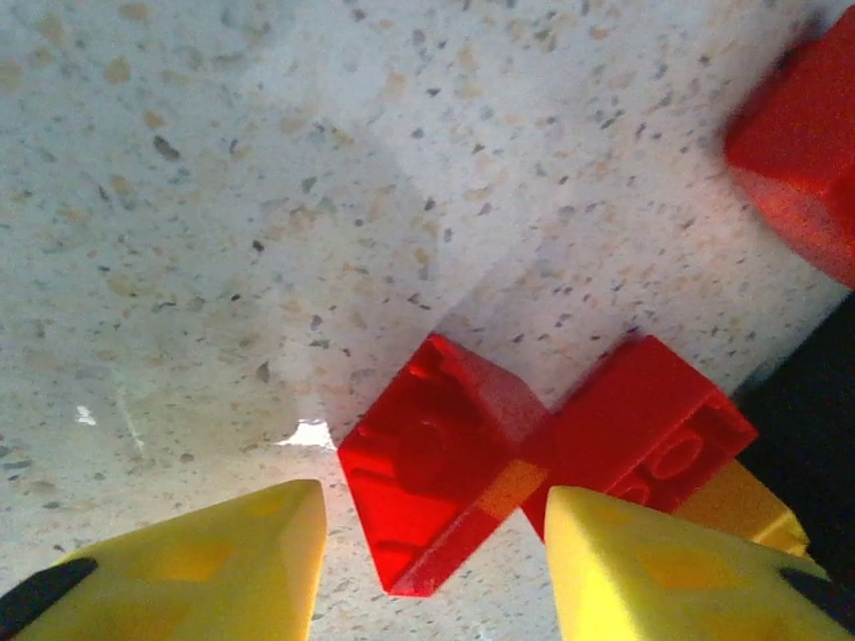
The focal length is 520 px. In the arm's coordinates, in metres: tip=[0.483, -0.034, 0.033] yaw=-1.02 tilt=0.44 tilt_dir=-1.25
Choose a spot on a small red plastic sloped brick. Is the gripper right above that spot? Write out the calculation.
Small red plastic sloped brick: pixel (648, 430)
Going straight down, the gripper lands at: (434, 510)
Gap right in the image ≈ 0.046 m
Gap up in the image ≈ 0.002 m
Image right, in the arm's axes = (cos(yaw), sin(yaw)) = (cos(-1.02), sin(-1.02)) = (0.523, -0.852)
Image up, in the arm's axes = (-sin(yaw), cos(yaw)) = (0.852, 0.523)
Move = gap right × image right + gap up × image up = 0.046 × (0.523, -0.852) + 0.002 × (0.852, 0.523) = (0.026, -0.038) m
New position = tip + move = (0.483, -0.034) + (0.026, -0.038) = (0.509, -0.072) m
Distance to move = √(0.026² + (-0.038)²) = 0.046 m
Lined up (within 0.02 m)? 0.046 ≥ 0.02, so no
